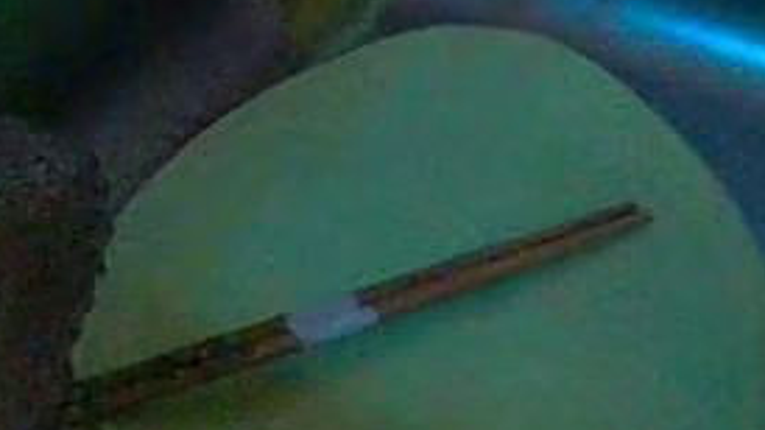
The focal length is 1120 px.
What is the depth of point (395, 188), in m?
0.398
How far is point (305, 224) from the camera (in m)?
0.387
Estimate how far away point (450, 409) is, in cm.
33.7
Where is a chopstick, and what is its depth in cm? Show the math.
Position in the image: (221, 356)
Endpoints: (76, 405), (647, 211)
Size in pixels = sqrt((647 - 76)**2 + (405 - 211)**2) = 603 px
Physical size ~ 19.7 cm
Depth = focal length * physical size / size in pixels = 1120 * 19.7 / 603 = 36.6 cm
